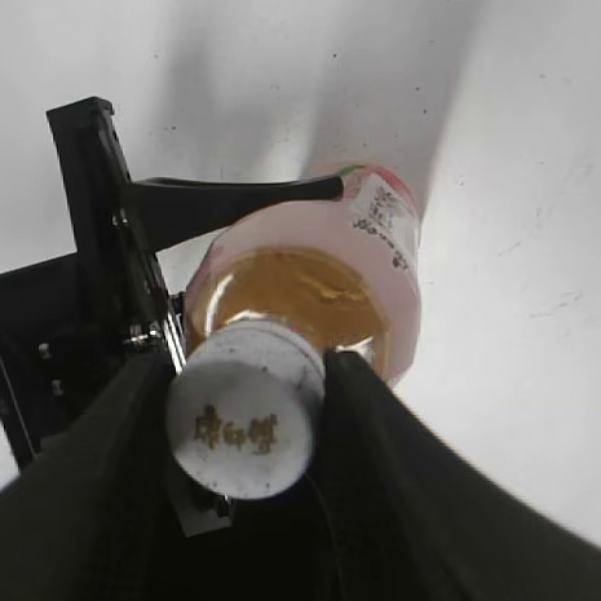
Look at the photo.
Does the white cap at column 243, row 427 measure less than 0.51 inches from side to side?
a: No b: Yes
a
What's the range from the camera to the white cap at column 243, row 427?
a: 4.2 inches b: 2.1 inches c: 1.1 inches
a
